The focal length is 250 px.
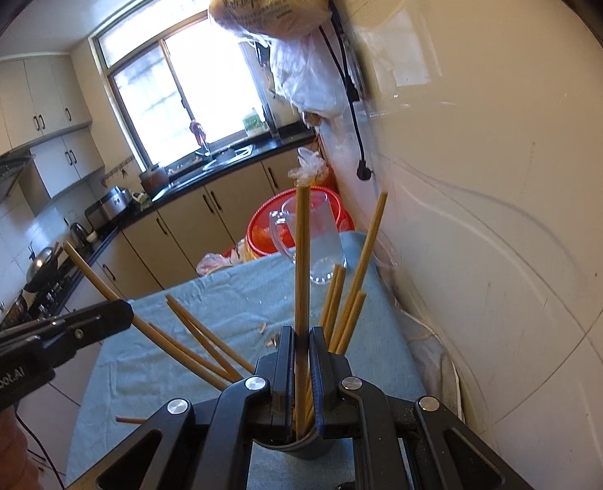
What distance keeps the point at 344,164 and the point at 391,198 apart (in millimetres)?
405

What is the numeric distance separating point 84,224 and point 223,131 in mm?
1361

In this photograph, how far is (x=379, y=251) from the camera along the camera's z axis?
796 mm

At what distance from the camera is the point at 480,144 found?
7.54 inches

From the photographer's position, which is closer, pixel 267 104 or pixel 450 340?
pixel 450 340

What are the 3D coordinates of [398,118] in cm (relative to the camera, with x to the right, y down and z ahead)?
(15.6, -20.6, 34.7)

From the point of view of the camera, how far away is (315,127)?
49.14 inches

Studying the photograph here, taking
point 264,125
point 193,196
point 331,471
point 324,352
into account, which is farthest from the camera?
point 264,125

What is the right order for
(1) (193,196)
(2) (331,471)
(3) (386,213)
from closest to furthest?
(2) (331,471), (3) (386,213), (1) (193,196)

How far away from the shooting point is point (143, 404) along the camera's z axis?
0.320 m

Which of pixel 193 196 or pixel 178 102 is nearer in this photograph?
pixel 193 196

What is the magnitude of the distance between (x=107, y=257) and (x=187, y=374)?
1.342 m

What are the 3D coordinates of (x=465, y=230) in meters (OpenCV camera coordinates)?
(0.212, -0.024, 0.276)

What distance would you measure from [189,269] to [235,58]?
65.09 inches

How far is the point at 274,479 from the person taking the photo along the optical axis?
19.7cm

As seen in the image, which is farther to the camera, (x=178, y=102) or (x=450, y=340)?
(x=178, y=102)

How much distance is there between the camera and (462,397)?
345 mm

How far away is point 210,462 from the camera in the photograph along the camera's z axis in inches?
1.57

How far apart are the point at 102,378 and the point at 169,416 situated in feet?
1.977

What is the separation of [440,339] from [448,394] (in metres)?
0.126

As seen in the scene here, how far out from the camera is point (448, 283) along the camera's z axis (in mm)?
364

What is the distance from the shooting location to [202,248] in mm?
1596

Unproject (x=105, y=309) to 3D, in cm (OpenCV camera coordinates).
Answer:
(-10.9, 3.3, 10.4)
